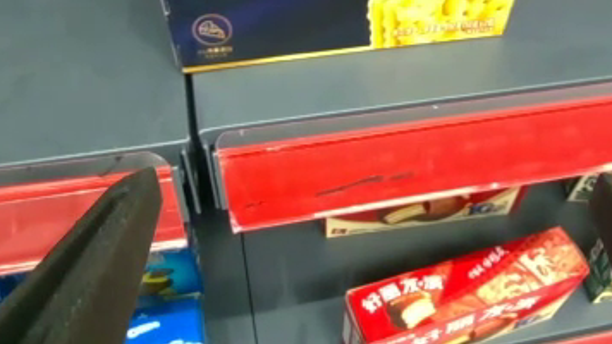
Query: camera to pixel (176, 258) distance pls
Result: About 52.9 cm
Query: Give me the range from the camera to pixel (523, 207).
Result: About 63.8 cm
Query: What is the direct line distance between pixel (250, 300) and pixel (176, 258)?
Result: About 9.8 cm
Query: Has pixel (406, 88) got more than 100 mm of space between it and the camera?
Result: Yes
